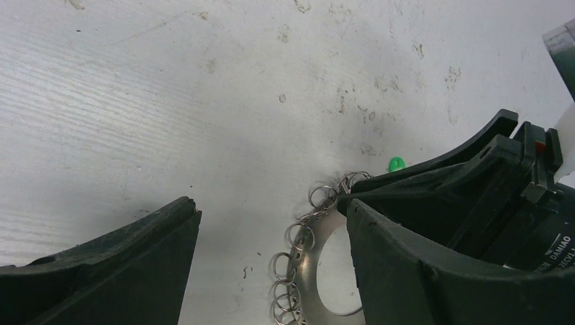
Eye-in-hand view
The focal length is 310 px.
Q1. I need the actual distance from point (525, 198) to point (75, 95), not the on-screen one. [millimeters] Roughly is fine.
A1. 233 millimeters

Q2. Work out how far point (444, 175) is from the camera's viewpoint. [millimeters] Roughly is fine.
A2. 183 millimeters

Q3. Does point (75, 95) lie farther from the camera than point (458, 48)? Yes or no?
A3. no

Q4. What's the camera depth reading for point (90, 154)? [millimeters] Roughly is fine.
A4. 167 millimeters

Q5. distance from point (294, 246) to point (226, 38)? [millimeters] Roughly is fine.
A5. 161 millimeters

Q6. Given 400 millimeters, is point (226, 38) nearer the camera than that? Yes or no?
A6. yes

